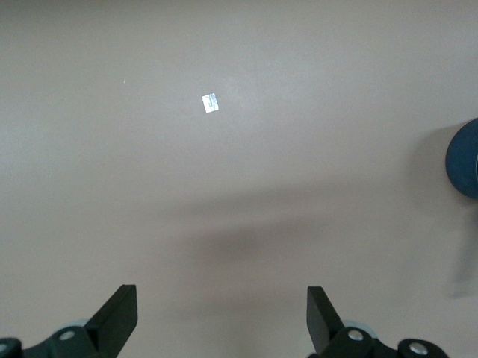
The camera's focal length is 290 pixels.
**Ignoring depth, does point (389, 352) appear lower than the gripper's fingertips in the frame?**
Yes.

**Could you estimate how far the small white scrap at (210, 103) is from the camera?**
0.531 m.

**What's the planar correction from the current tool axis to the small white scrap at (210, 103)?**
0.046 m to the left, 0.174 m up.

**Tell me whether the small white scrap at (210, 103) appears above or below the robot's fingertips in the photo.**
Above.

